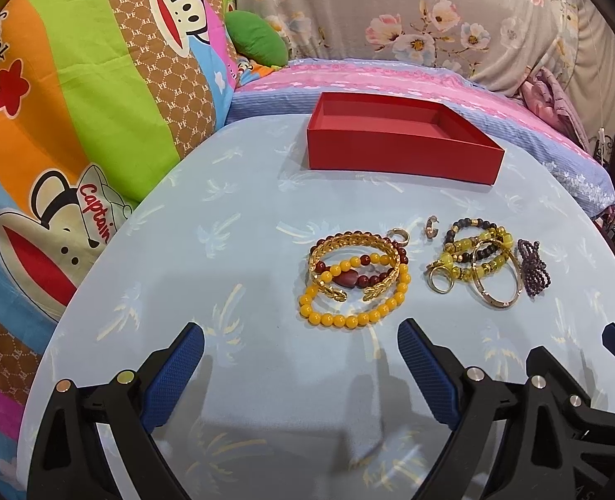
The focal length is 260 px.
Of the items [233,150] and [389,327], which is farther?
[233,150]

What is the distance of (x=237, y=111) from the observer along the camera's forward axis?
1.720 ft

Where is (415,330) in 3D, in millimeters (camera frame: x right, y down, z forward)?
(47, 35, 99)

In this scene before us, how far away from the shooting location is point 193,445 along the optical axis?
0.095 metres

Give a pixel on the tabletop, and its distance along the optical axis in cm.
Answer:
(224, 395), 11.9 cm

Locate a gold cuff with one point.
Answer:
(355, 252)

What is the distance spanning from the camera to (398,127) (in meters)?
0.395

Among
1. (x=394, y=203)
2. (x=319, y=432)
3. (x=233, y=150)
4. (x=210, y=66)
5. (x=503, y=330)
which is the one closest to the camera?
(x=319, y=432)

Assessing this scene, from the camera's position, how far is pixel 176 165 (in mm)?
329

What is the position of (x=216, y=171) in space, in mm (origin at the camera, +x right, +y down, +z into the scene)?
(-114, -99, 297)

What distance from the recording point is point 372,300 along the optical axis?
0.161 m

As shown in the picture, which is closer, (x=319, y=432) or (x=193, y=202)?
(x=319, y=432)

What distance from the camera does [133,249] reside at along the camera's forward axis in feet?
0.666

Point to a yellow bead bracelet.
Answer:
(355, 293)

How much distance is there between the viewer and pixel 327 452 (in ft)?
0.317

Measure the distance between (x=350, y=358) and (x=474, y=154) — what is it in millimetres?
259

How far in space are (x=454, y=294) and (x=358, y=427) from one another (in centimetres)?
11.0

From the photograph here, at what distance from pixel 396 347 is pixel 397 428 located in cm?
4.8

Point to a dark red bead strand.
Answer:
(365, 273)

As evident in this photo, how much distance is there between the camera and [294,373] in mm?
129

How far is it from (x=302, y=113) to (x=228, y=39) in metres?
0.450
